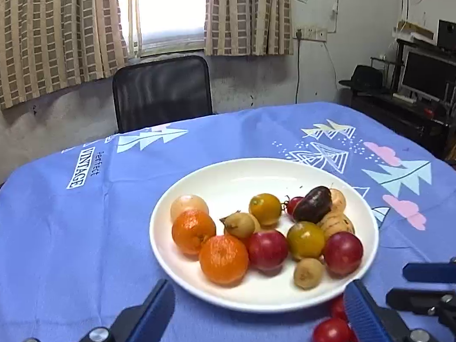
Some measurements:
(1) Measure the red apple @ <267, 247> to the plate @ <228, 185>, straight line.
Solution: 150 millimetres.
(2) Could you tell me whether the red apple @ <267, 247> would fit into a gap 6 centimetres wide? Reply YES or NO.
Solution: YES.
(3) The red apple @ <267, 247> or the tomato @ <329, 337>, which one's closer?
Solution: The tomato.
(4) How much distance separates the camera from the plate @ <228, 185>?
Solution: 363 millimetres.
